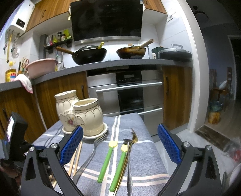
- Give me the direct distance from the counter at 105,66 to the spot at pixel 54,117. Use inches. Return JSON.
- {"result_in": 22.2}
- Can you estimate how far the green-handled utensils at 120,165 is from the oven at 129,93 in inches? Return JSON.
- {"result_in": 21.7}
- How far back from the counter at 105,66 is the spot at pixel 142,32 along the optical axis in inches? Return JSON.
- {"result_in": 21.1}
- Find the depth of the spot at pixel 143,24. Use inches. Return JSON.
- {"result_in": 42.6}
- Looking at this photo, would you say the spot at pixel 54,117 is nearer to the camera than the green-handled utensils at 120,165? Return JSON.
- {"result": false}
- I'd like to know which is nearer the camera: the oven at 129,93 or the spot at pixel 120,124. Return JSON.
- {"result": "spot at pixel 120,124"}
- what is distance of the spot at pixel 170,74 to the camera
Use inches. Return JSON.
- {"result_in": 28.0}
- which of the spot at pixel 84,168 and the spot at pixel 177,40 does the camera see from farther away
Return JSON.
- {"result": "spot at pixel 177,40"}
